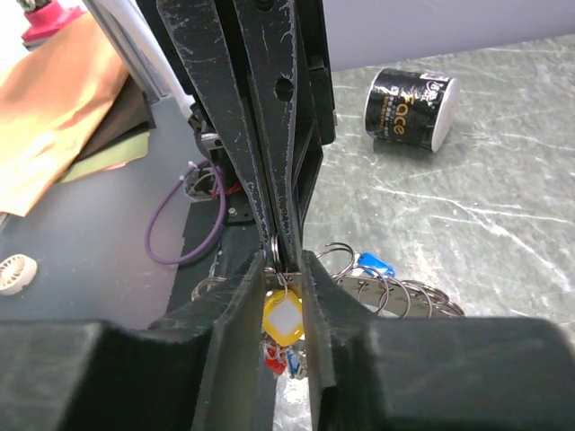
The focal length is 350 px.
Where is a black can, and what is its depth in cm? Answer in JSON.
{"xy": [409, 101], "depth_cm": 46.3}
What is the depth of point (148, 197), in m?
0.593
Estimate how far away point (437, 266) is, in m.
0.415
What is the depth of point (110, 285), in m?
0.501
